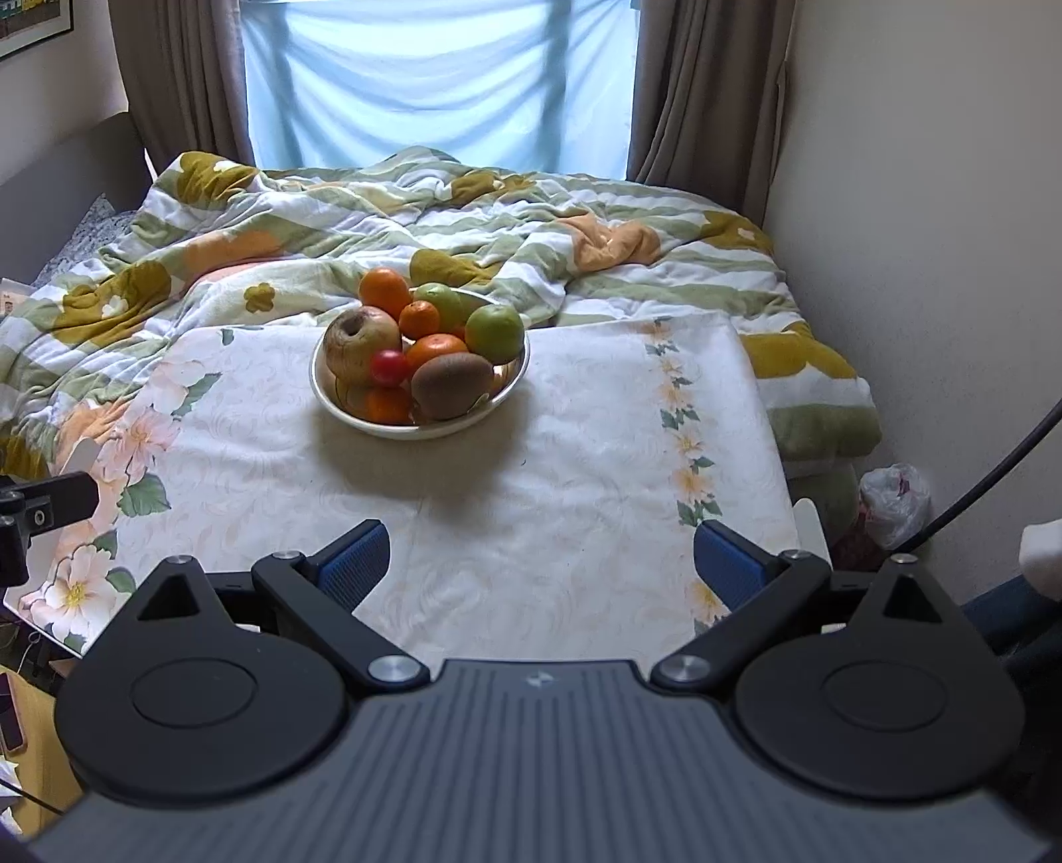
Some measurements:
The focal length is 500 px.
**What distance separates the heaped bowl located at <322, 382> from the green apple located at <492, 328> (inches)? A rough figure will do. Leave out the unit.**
6

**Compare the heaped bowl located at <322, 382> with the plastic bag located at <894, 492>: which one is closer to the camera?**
heaped bowl

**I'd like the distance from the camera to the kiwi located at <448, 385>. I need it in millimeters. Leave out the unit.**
352

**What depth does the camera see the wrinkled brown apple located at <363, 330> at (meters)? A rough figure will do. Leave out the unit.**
0.39

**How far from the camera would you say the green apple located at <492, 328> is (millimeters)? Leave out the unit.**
403

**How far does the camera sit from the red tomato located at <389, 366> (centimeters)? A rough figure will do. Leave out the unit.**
37

